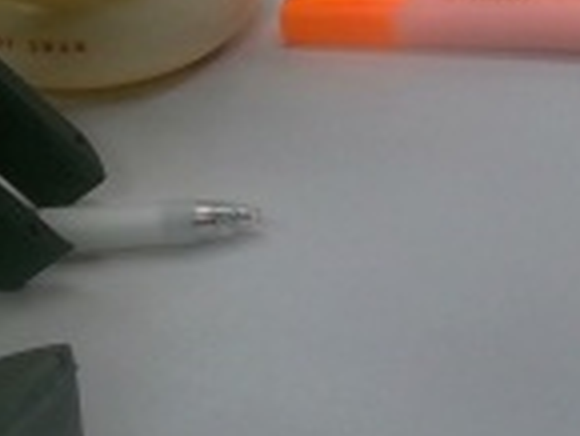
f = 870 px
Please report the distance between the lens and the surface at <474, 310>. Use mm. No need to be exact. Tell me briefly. 188 millimetres, roughly.
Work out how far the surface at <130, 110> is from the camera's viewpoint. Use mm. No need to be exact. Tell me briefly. 281 millimetres, roughly.
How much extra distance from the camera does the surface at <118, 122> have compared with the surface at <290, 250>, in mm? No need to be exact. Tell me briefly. By about 63 millimetres.
